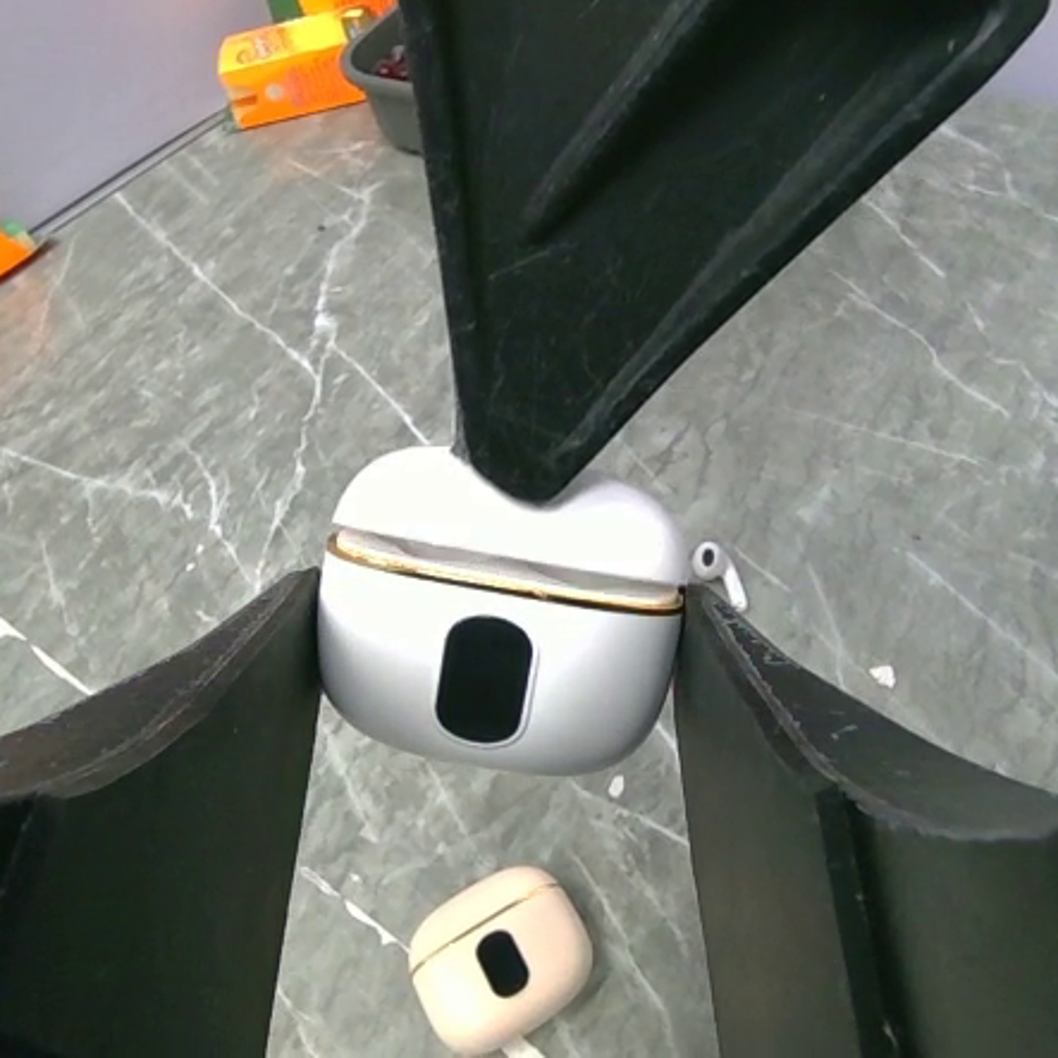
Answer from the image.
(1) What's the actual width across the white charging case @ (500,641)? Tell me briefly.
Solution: About 51 millimetres across.
